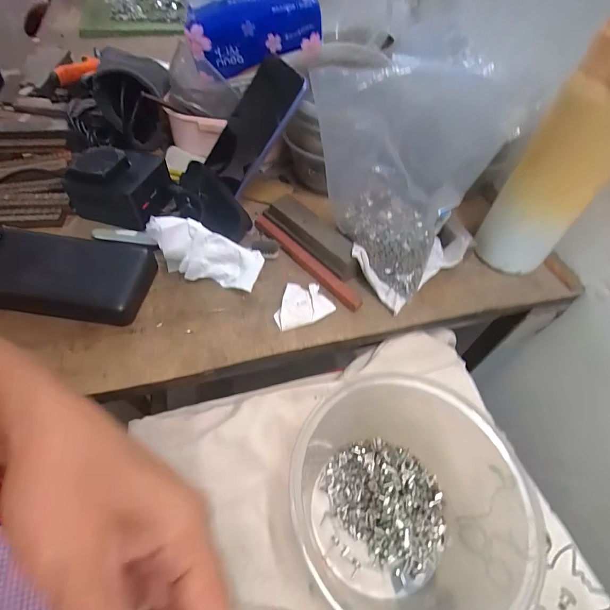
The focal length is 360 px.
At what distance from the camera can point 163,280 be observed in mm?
338

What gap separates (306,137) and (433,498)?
1.159 feet

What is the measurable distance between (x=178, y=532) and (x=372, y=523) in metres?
0.165

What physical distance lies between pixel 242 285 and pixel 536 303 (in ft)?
0.952

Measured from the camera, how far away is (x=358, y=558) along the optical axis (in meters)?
0.245

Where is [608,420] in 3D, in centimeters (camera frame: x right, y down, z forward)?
(40.2, 15.3, 47.5)

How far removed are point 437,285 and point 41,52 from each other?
28.39 inches

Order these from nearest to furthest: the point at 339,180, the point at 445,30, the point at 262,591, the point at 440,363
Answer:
the point at 262,591
the point at 440,363
the point at 339,180
the point at 445,30

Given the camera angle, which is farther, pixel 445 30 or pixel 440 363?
pixel 445 30

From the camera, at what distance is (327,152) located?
363mm

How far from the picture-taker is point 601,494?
0.469 m

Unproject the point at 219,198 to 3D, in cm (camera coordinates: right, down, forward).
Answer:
(-8.8, -10.9, 36.8)

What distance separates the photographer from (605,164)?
0.923 ft

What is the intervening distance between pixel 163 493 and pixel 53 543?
3.7 centimetres

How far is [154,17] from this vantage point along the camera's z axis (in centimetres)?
73.9

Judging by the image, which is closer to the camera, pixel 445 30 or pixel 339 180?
pixel 339 180

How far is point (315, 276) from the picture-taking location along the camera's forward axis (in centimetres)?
34.6

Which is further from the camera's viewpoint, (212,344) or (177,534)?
(212,344)

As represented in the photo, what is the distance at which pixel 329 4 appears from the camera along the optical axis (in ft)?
1.542

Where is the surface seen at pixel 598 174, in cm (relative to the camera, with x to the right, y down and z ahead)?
(23.4, -10.4, 28.7)

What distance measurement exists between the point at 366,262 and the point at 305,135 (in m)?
0.158

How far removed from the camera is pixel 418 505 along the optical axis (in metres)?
0.263

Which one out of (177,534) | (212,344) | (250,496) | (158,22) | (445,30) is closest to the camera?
(177,534)
